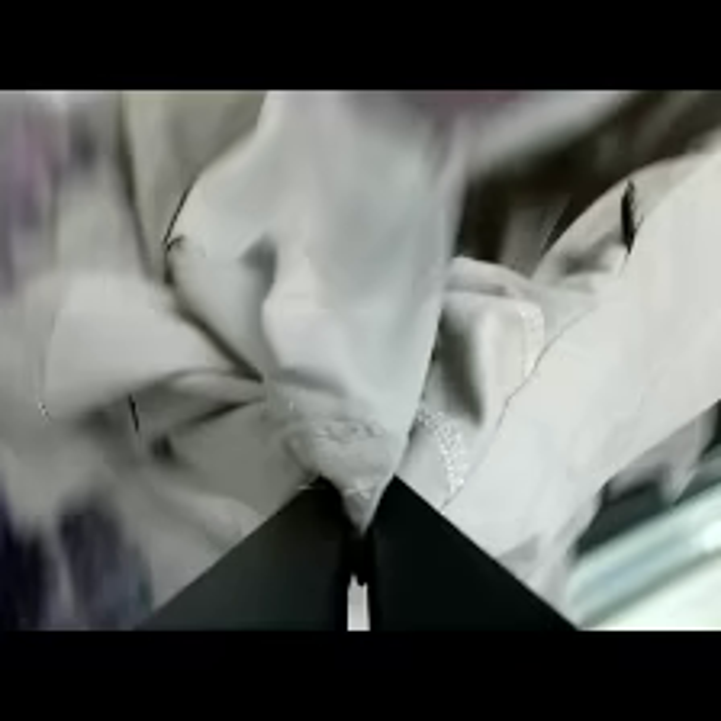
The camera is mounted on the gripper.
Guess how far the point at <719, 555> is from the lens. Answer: 595 millimeters
